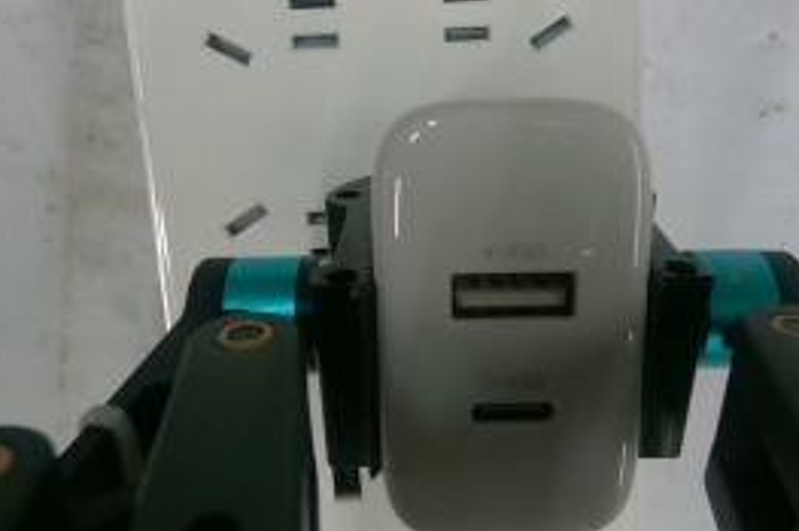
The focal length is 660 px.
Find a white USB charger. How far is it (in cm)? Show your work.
Location: (502, 320)
Opposite edges: (381, 320), (642, 320)
Apparent size = 642 − 381 = 261 px
True size ≈ 3.5 cm
Distance from the camera = focal length × true size / apparent size = 660 × 3.5 / 261 = 8.9 cm
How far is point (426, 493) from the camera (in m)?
0.094
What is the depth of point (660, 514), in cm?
16.3
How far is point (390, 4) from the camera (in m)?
0.109
